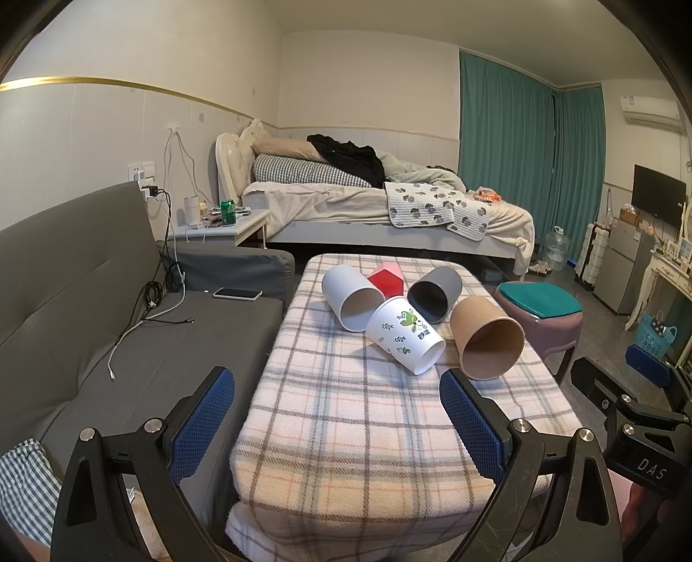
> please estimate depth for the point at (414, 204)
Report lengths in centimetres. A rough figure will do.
approx. 147 cm
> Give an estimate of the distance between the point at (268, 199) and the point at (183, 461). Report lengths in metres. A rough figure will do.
approx. 1.61 m
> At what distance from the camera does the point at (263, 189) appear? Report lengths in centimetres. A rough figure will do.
approx. 151 cm
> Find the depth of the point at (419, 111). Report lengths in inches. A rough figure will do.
approx. 93 in
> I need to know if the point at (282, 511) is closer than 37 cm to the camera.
yep
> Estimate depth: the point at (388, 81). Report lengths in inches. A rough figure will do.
approx. 87 in
